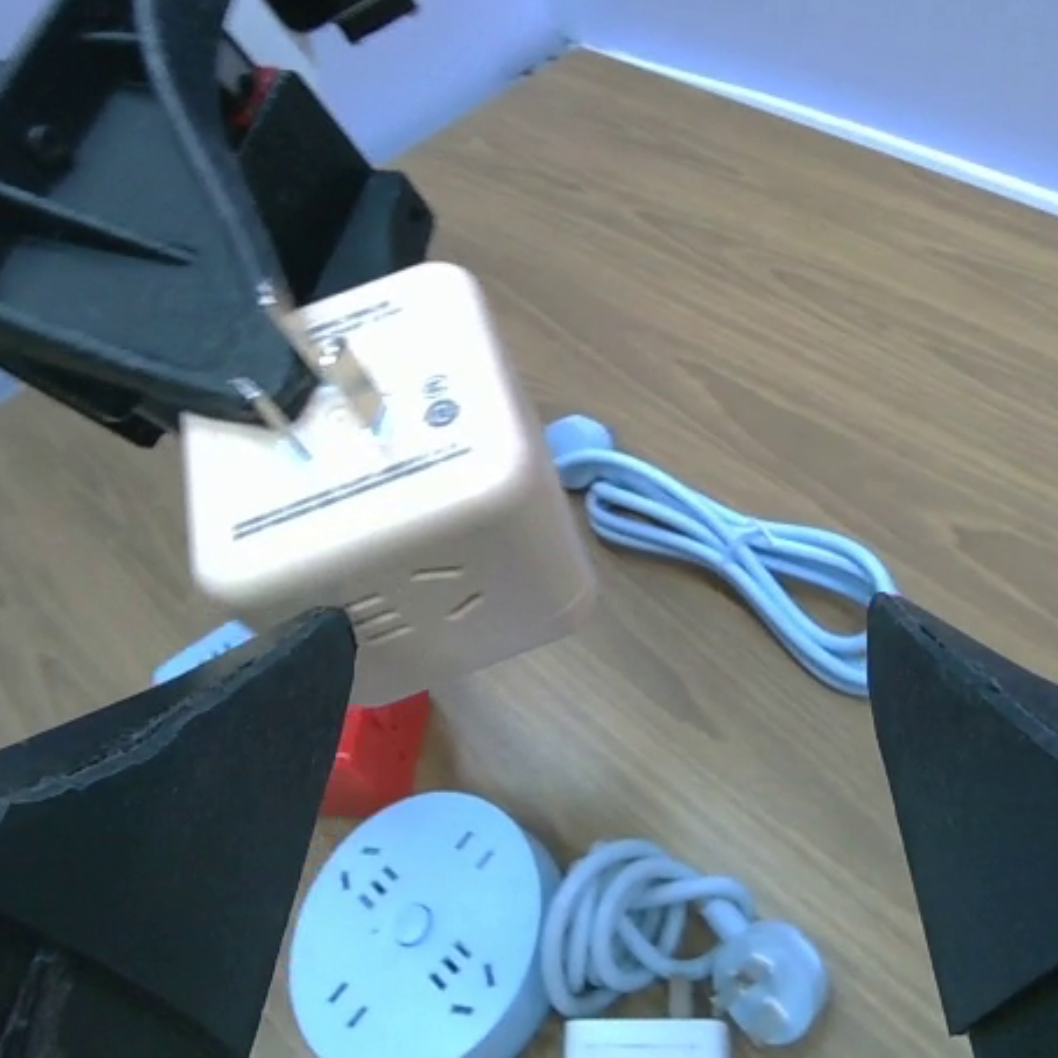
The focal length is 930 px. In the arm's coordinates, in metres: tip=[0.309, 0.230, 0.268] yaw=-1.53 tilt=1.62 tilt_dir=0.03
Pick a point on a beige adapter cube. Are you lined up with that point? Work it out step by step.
Beige adapter cube: at (429, 523)
Going straight down, the gripper lands at: (729, 1003)
Gap right in the picture ≈ -0.023 m
Gap up in the picture ≈ 0.005 m
Picture right, in the arm's axes = (cos(yaw), sin(yaw)) = (cos(-1.53), sin(-1.53)) = (0.041, -0.999)
Picture up, in the arm's axes = (-sin(yaw), cos(yaw)) = (0.999, 0.041)
Move = gap right × picture right + gap up × picture up = -0.023 × (0.041, -0.999) + 0.005 × (0.999, 0.041) = (0.004, 0.023) m
Goal = tip + move = (0.309, 0.230) + (0.004, 0.023) = (0.313, 0.253) m
Length of the move = √(0.004² + 0.023²) = 0.023 m
Lined up (within 0.02 m)? 0.023 ≥ 0.02, so no
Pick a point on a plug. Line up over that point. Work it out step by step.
Plug: at (770, 982)
Going straight down, the gripper lands at: (729, 1003)
Gap right in the picture ≈ 0.015 m
Gap up in the picture ≈ 0.003 m
Picture right, in the arm's axes = (cos(yaw), sin(yaw)) = (cos(-1.53), sin(-1.53)) = (0.041, -0.999)
Picture up, in the arm's axes = (-sin(yaw), cos(yaw)) = (0.999, 0.041)
Move = gap right × picture right + gap up × picture up = 0.015 × (0.041, -0.999) + 0.003 × (0.999, 0.041) = (0.004, -0.015) m
Goal = tip + move = (0.309, 0.230) + (0.004, -0.015) = (0.313, 0.215) m
Length of the move = √(0.004² + (-0.015)²) = 0.016 m
Already lined up (within 0.02 m)? 0.016 < 0.02, so yes
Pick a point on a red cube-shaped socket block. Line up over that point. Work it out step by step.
Red cube-shaped socket block: at (383, 737)
Going straight down, the gripper lands at: (729, 1003)
Gap right in the picture ≈ -0.132 m
Gap up in the picture ≈ 0.098 m
Picture right, in the arm's axes = (cos(yaw), sin(yaw)) = (cos(-1.53), sin(-1.53)) = (0.041, -0.999)
Picture up, in the arm's axes = (-sin(yaw), cos(yaw)) = (0.999, 0.041)
Move = gap right × picture right + gap up × picture up = -0.132 × (0.041, -0.999) + 0.098 × (0.999, 0.041) = (0.092, 0.136) m
Goal = tip + move = (0.309, 0.230) + (0.092, 0.136) = (0.401, 0.366) m
Length of the move = √(0.092² + 0.136²) = 0.164 m
Already lined up (within 0.02 m)? 0.164 ≥ 0.02, so no
